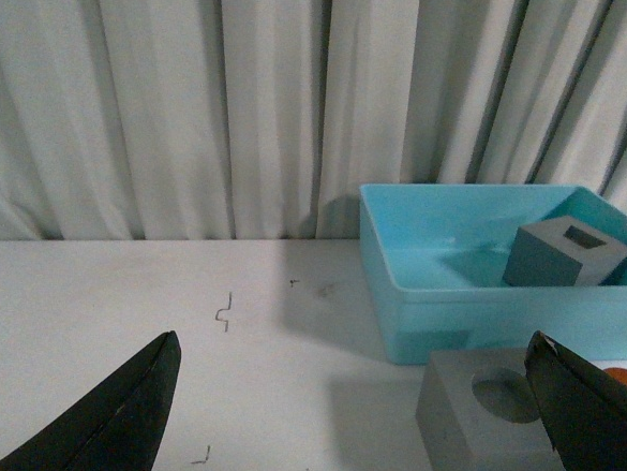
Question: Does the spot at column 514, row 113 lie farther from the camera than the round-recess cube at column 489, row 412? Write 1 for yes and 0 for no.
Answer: 1

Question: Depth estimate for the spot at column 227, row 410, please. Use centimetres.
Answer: Depth: 38.6 cm.

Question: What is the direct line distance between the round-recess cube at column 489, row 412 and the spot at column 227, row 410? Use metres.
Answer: 0.224 m

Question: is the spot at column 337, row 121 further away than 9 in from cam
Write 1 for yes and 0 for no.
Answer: 1

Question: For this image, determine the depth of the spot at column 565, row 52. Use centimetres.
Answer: 51.3 cm.

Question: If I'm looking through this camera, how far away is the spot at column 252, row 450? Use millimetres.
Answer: The spot at column 252, row 450 sits about 352 mm away.

